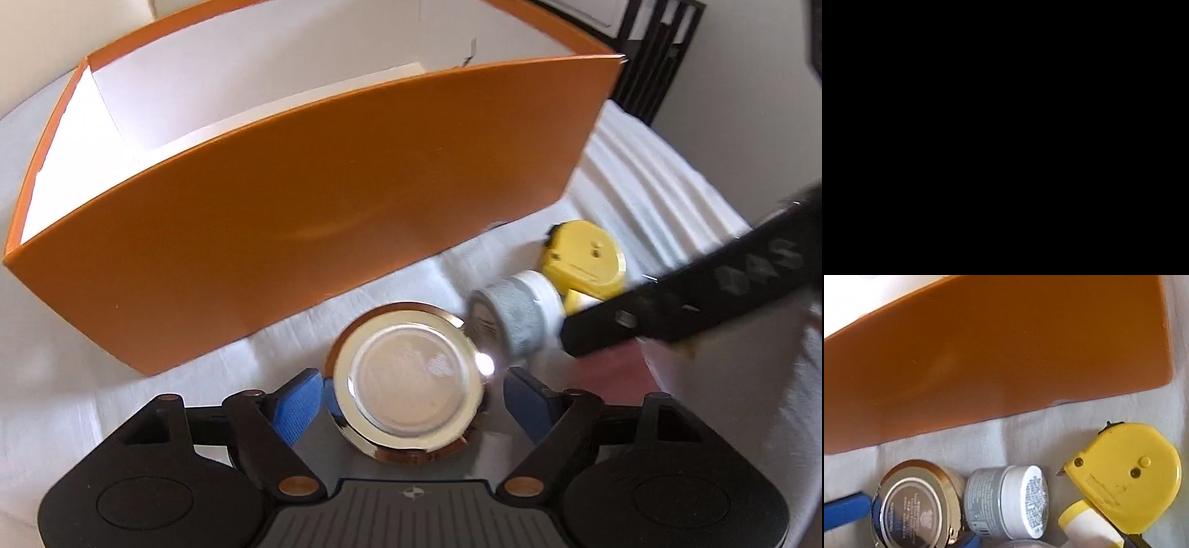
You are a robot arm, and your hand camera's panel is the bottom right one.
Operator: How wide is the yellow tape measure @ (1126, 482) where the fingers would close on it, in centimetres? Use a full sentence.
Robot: Measured across, the yellow tape measure @ (1126, 482) comes to 4.9 centimetres.
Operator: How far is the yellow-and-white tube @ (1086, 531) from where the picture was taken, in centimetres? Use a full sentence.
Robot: From the lens, the yellow-and-white tube @ (1086, 531) is about 17.1 centimetres away.
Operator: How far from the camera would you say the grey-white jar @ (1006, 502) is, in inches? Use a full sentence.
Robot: The depth of the grey-white jar @ (1006, 502) is 6.7 inches.
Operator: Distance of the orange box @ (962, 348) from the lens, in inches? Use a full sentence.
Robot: In this image, the depth of the orange box @ (962, 348) is roughly 5.8 inches.
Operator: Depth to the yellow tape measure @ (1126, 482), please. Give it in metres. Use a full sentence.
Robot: The camera is separated from the yellow tape measure @ (1126, 482) by 0.169 metres.
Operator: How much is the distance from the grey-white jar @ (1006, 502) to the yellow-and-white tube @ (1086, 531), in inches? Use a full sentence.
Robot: In the real scene, the grey-white jar @ (1006, 502) and the yellow-and-white tube @ (1086, 531) are separated by 1.6 inches, point to point.
